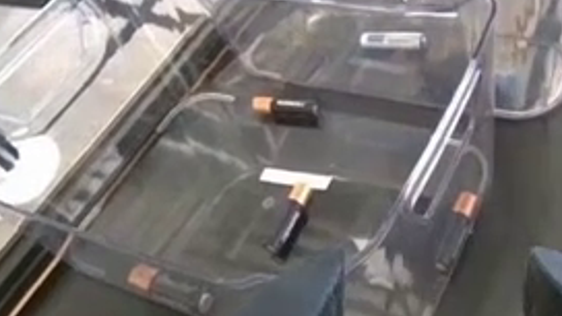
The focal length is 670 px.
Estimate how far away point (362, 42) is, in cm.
39.1
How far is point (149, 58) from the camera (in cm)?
44.9
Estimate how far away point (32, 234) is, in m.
0.37
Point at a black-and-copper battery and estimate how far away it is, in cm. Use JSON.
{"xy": [279, 244], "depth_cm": 35.8}
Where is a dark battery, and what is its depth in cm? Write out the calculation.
Pixel: (459, 222)
Opposite edges: (444, 274), (469, 193)
Size in pixels = √((469 − 444)² + (274 − 193)²) = 85 px
Physical size ≈ 4.2 cm
Distance = focal length × physical size ÷ size in pixels = 670 × 4.2 ÷ 85 = 33.1 cm
